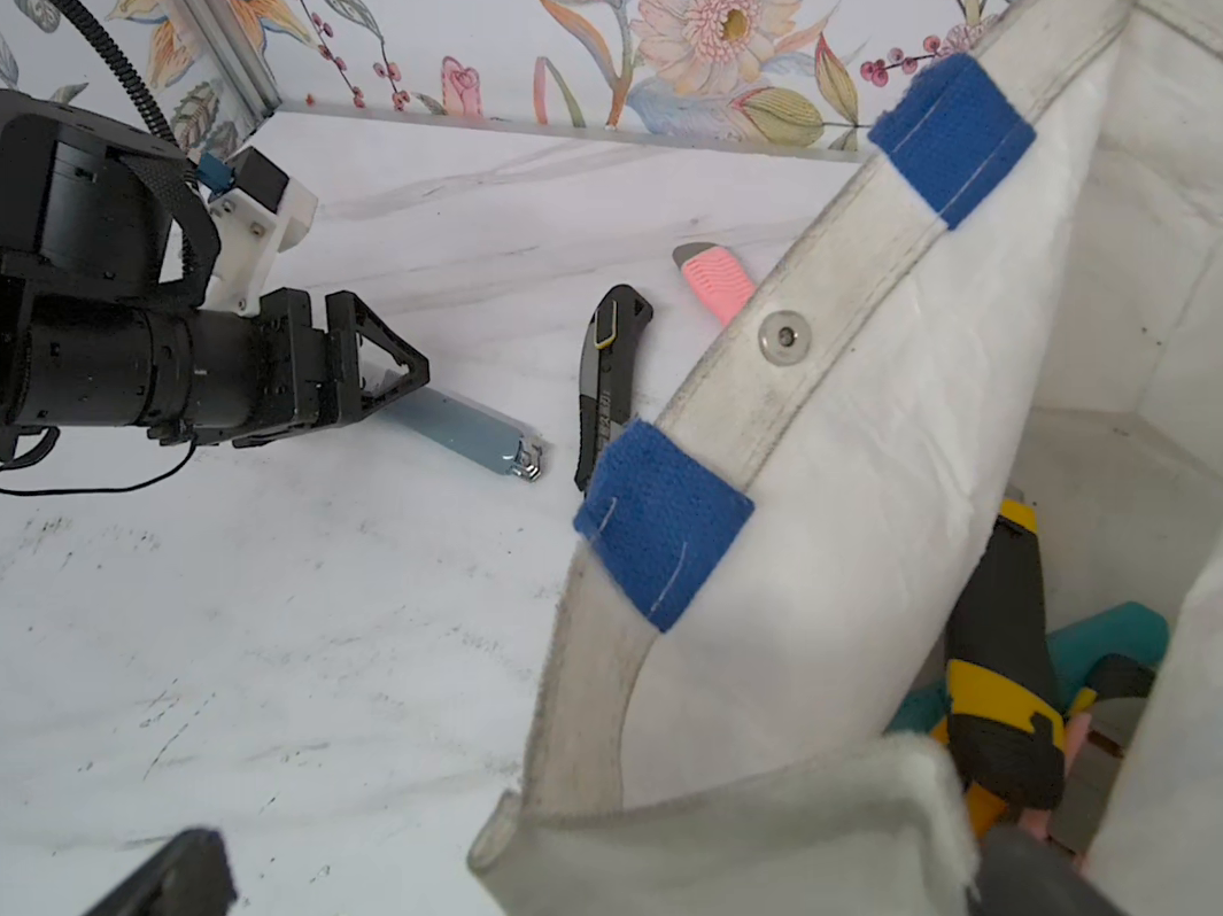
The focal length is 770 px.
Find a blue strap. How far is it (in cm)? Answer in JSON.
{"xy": [665, 514], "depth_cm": 18.1}
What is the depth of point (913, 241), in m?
0.216
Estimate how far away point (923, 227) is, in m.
0.217
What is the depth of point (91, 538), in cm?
50.5
